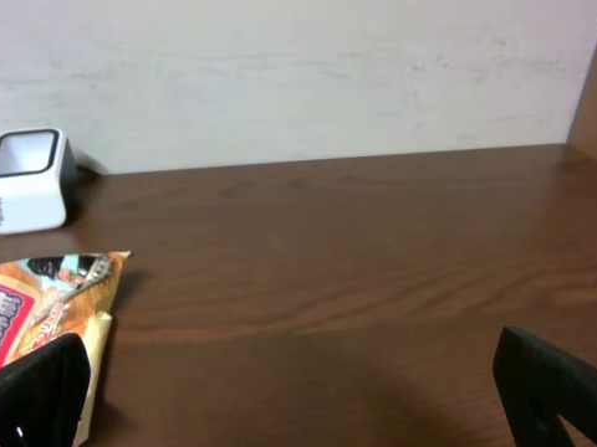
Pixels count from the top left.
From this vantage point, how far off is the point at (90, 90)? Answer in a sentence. The point at (90, 90) sits about 52 cm away.
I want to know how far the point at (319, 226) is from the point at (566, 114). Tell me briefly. Around 47 cm, point to point.
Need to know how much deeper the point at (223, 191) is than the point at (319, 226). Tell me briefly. Close to 8 cm.
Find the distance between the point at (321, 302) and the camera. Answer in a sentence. It's roughly 35 cm from the lens.
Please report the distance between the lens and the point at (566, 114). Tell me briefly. Looks like 64 cm.
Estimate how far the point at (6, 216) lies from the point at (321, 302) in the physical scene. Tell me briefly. 36 cm or so.
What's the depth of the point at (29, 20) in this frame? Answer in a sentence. The camera is 47 cm from the point at (29, 20).
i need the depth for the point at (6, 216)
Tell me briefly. Estimated at 43 cm.
